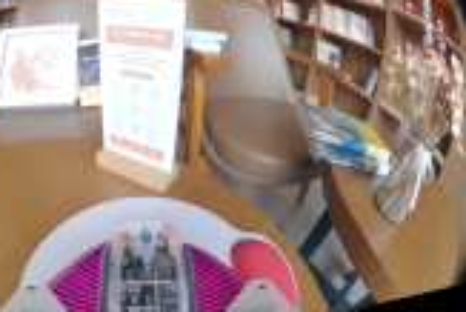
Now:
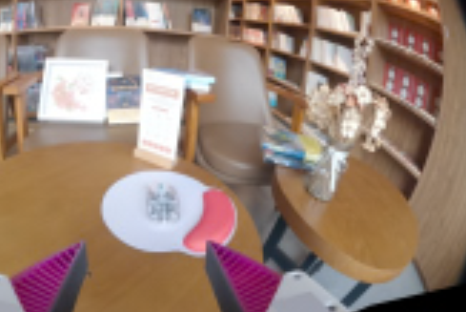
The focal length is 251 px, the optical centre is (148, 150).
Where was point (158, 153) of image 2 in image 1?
[141, 159]
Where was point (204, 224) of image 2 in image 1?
out of view
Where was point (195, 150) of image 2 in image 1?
[202, 137]
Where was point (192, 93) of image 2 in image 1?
[196, 55]
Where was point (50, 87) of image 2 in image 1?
[6, 65]
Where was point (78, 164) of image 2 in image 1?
[1, 187]
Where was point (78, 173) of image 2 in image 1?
out of view
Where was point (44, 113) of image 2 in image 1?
out of view
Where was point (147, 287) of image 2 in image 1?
out of view
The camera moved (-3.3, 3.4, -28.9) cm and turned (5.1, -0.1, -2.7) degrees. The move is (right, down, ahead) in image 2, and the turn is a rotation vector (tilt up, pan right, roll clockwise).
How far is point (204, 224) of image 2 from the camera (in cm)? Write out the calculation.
In image 1: out of view, so can't triangulate
Depth by eye: about 41.4 cm
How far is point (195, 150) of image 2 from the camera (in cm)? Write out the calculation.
In image 1: (202, 137)
Lens distortion: small
Without the rotation = (202, 137) rotated by (-5.1, 0.1, 2.7) degrees = (202, 162)
Parallax in y = 162 - 150 = 12 px
Pixels from centre = 162 - 150 = 12 px
Depth = (focal length * move down - pixels from centre * move ahead) / parallax = (251 * 3.4 - 12 * (-28.9)) / 12 = (853.4 - (-346.8)) / 12 = 1200.2 / 12 = 100.0 cm
